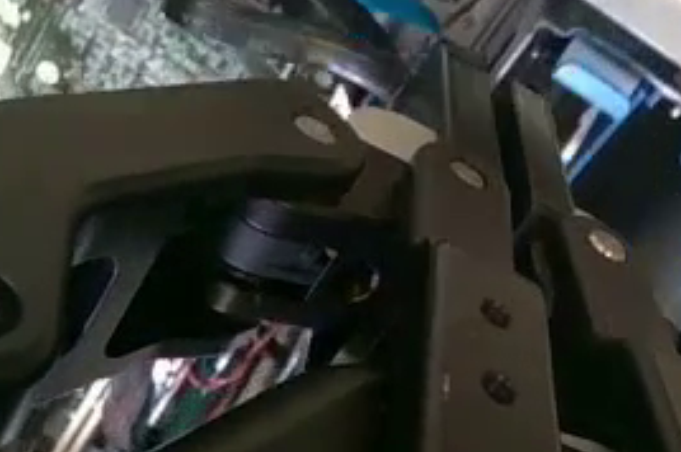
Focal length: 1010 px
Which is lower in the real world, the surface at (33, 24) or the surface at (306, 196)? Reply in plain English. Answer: The surface at (33, 24) is lower.
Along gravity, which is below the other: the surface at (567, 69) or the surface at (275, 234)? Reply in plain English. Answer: It's the surface at (567, 69).
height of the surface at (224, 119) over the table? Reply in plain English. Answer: It's 9.4 inches up.
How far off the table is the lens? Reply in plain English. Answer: It's 13.1 inches up.
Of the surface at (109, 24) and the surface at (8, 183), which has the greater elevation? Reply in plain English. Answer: The surface at (8, 183) is higher.
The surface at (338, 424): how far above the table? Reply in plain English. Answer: Its height is 10.6 inches.
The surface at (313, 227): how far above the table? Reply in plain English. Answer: Its height is 9.3 inches.
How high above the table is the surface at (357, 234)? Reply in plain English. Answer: It's 9.2 inches up.
